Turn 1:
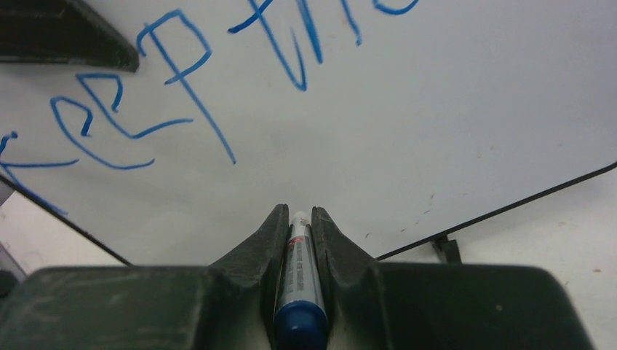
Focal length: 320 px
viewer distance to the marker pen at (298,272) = 8.9 cm
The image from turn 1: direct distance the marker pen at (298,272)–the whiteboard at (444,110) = 17.8 cm
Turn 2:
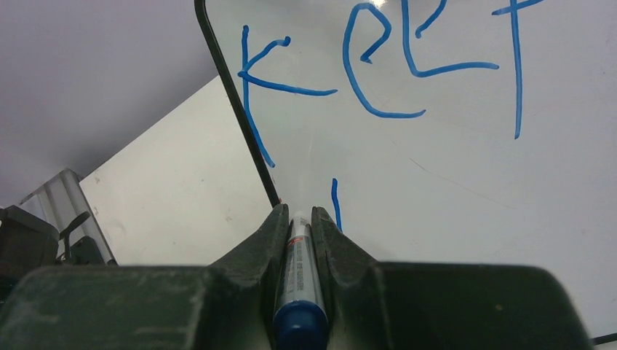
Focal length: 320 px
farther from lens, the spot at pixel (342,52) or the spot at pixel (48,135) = The spot at pixel (48,135)
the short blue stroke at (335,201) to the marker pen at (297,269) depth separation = 10.4 cm
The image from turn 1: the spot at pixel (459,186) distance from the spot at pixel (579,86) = 10.5 cm
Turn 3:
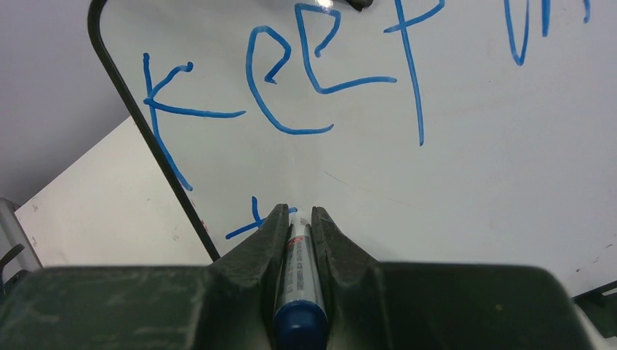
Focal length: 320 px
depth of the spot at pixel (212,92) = 17.4 cm
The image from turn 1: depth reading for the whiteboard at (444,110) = 21.9 cm
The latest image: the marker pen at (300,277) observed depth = 8.4 cm
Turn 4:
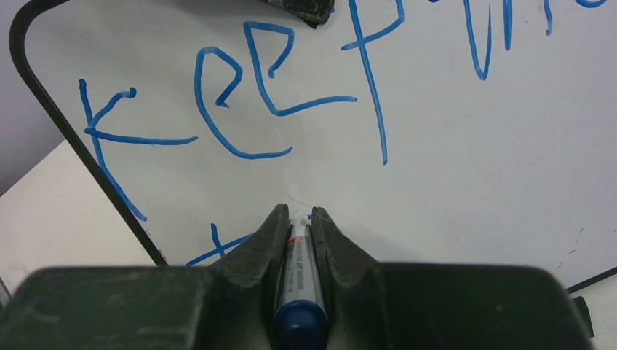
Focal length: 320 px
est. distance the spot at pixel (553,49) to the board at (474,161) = 7.5 cm
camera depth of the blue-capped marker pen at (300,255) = 10.1 cm
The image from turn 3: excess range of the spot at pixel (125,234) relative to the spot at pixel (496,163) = 20.8 cm
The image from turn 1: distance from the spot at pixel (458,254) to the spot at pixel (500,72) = 16.2 cm
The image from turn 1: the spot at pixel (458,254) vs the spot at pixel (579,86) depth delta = 6.7 cm
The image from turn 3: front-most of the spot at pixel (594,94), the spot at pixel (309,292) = The spot at pixel (309,292)
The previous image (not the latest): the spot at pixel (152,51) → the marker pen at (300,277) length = 14.7 cm
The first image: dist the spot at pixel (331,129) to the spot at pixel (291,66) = 5.1 cm
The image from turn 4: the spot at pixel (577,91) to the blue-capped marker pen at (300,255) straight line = 19.9 cm
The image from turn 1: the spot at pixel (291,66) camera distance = 19.2 cm
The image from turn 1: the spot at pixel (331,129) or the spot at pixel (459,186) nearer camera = The spot at pixel (331,129)
